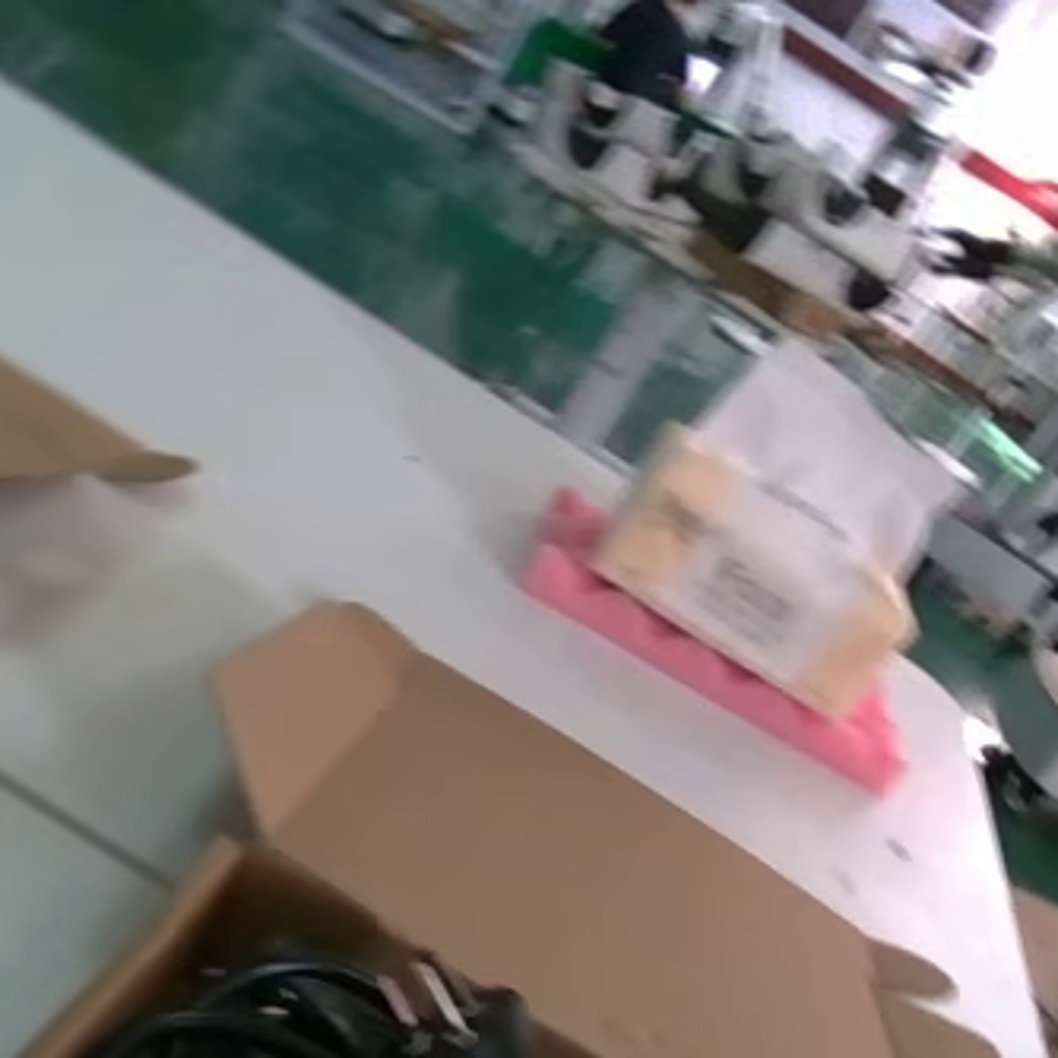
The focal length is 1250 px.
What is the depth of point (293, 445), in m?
0.65
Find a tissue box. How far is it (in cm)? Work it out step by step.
Pixel: (711, 546)
Endpoints: (632, 495), (889, 659)
Size in pixels = sqrt((889 - 632)**2 + (659 - 495)**2) = 305 px
Physical size ~ 15.7 cm
Distance = focal length * physical size / size in pixels = 1250 * 15.7 / 305 = 64.3 cm
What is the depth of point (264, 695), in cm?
38.1
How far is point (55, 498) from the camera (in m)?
0.50
